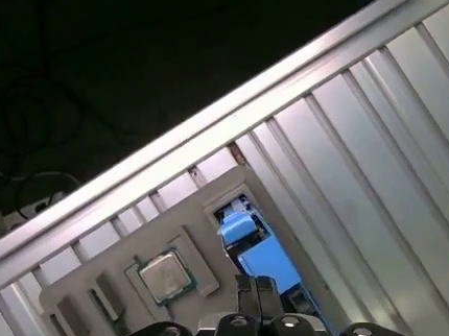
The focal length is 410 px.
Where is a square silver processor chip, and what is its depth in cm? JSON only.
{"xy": [165, 277], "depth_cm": 33.0}
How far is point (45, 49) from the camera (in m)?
1.177
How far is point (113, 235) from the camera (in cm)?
34.9
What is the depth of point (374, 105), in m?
0.360
